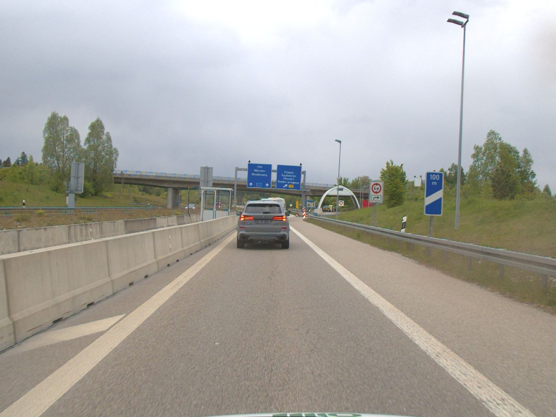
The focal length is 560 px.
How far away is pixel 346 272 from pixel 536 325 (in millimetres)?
6327

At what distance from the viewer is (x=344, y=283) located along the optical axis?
37.8ft

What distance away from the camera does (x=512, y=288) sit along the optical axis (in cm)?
1093

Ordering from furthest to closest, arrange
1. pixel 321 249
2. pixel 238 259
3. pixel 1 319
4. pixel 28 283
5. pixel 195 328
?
pixel 321 249 > pixel 238 259 > pixel 195 328 > pixel 28 283 > pixel 1 319

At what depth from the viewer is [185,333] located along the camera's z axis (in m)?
6.77

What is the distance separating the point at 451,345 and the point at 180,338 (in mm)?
3133

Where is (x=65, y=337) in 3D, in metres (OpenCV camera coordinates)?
(-2.44, 1.42, 6.51)

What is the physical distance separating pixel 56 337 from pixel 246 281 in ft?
17.5

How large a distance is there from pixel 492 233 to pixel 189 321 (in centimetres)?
1967

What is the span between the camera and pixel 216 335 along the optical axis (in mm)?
6854

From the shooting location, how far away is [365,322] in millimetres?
7597

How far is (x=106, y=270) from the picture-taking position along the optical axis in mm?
9391

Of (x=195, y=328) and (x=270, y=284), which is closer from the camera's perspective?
(x=195, y=328)

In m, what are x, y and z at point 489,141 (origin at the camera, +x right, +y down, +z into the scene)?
(23.61, -7.07, 62.20)

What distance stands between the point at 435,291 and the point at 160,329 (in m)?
5.69

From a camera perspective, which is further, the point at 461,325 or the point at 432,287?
the point at 432,287

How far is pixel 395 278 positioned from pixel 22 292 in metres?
8.26

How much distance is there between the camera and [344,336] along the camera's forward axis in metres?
6.83

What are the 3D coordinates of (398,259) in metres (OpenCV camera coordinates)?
(3.67, 1.50, 17.10)

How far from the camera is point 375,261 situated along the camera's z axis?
1660 cm

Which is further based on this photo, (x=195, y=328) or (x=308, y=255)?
(x=308, y=255)

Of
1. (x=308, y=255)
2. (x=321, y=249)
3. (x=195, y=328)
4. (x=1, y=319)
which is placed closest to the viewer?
(x=1, y=319)

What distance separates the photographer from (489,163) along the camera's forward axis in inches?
2381
